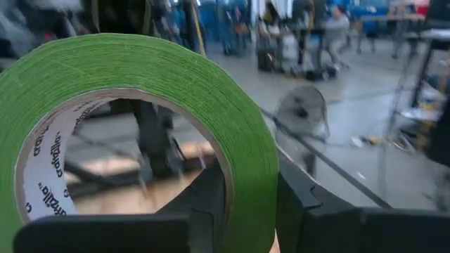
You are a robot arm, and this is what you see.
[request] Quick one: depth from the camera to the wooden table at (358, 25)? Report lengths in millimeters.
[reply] 5858
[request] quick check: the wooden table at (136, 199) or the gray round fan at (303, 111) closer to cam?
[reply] wooden table
